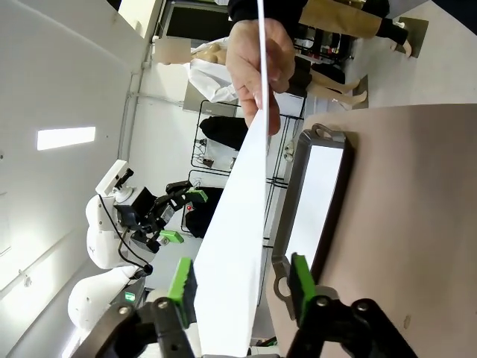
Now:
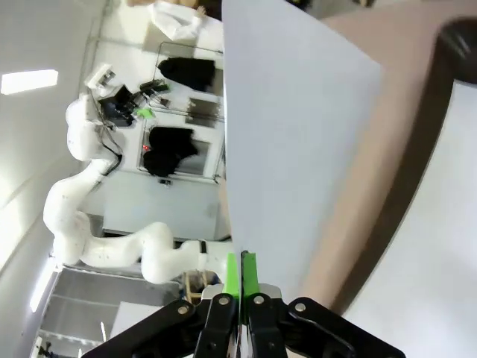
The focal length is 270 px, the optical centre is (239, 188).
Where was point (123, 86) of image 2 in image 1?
[144, 188]
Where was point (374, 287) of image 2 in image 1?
out of view
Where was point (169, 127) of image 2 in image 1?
[212, 187]
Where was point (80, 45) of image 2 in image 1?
[120, 101]
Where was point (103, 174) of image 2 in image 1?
[130, 278]
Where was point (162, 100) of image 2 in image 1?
[204, 160]
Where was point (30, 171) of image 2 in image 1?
[66, 227]
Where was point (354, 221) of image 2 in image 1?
out of view
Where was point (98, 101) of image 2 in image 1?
[114, 207]
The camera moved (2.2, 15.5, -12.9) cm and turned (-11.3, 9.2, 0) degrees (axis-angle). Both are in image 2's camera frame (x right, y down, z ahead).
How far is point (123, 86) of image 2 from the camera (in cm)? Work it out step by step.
Same point in image 1: (144, 188)
Lens distortion: too large to triangulate
Depth: about 57.4 cm
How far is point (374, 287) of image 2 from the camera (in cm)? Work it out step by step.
Same point in image 1: out of view, so can't triangulate
Depth: about 24.4 cm
